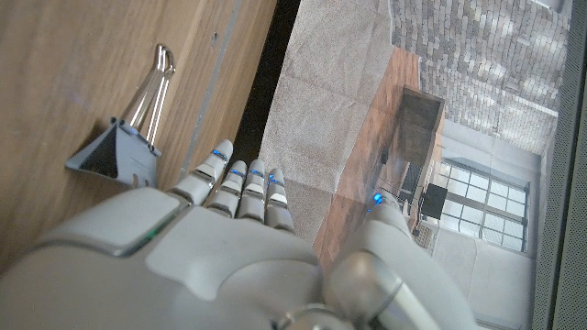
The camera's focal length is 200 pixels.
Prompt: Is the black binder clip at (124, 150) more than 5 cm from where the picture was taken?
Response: Yes.

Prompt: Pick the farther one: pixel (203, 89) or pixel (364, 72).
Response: Pixel (364, 72).

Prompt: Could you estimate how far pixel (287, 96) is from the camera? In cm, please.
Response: 48.3 cm.

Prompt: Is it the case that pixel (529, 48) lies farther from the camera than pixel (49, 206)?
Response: Yes.

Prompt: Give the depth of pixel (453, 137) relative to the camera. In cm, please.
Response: 53.3 cm.

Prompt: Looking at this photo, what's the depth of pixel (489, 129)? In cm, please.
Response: 54.8 cm.

